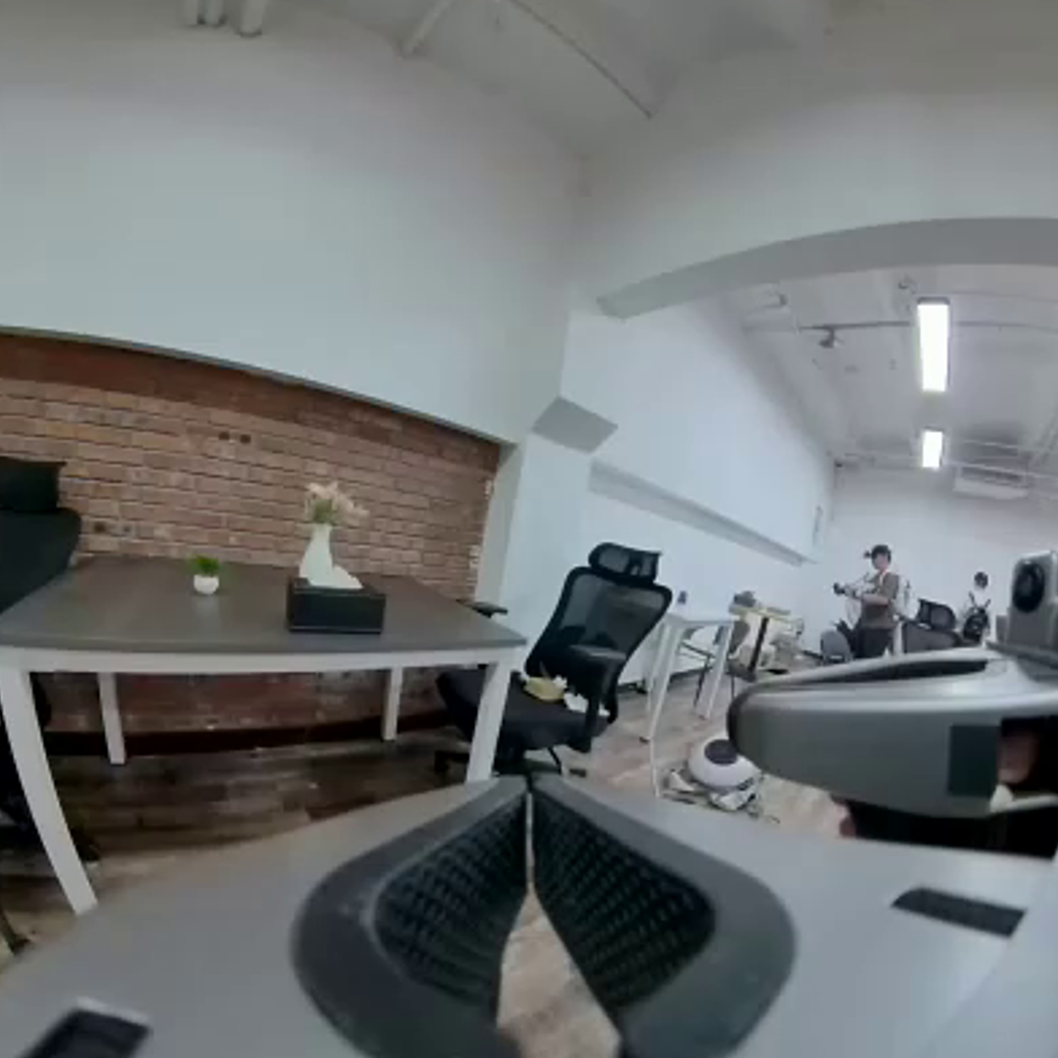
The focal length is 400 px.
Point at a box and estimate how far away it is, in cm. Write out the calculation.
Pixel: (314, 608)
Edges: (286, 602), (385, 609)
Apparent span = sqrt((385 - 286)^2 + (609 - 602)^2) = 99 px
Actual span: about 21.4 cm
Depth = focal length * actual span / apparent span = 400 * 21.4 / 99 = 86.5 cm
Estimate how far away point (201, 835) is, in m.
0.91
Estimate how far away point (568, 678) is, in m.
1.62
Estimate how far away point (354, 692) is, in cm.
164.1
